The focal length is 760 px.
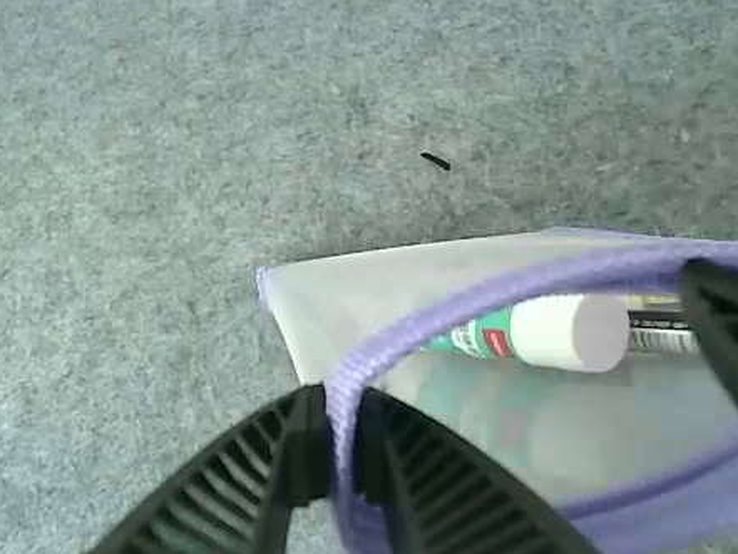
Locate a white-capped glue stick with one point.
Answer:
[546,332]

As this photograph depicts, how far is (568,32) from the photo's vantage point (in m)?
0.305

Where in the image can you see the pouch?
(529, 430)

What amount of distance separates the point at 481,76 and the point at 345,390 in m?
0.211

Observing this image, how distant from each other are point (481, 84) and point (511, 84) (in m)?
0.012

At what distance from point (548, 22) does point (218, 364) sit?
192 millimetres

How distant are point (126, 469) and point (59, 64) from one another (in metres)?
0.169

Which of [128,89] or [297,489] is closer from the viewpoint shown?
[297,489]

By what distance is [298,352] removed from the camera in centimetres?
29.3

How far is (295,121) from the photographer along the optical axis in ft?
1.016

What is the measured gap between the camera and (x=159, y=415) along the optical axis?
0.309 metres

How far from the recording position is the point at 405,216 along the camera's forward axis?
308mm

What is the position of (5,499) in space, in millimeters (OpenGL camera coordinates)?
(-145, -89, -308)

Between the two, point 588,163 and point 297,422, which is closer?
point 297,422

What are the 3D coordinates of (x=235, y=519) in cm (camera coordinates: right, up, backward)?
(-1.8, -3.2, -10.0)

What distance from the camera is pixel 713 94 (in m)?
0.300

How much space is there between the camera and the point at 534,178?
30.4 cm

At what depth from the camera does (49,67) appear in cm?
31.7
